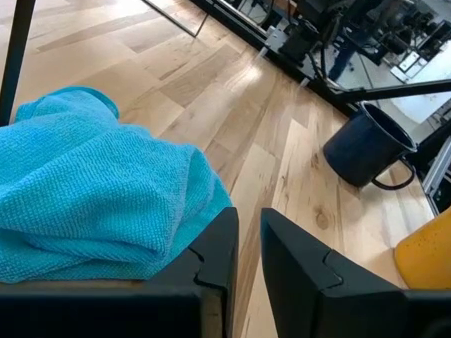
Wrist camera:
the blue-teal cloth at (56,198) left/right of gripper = left
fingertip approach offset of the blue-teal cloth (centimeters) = 4.8
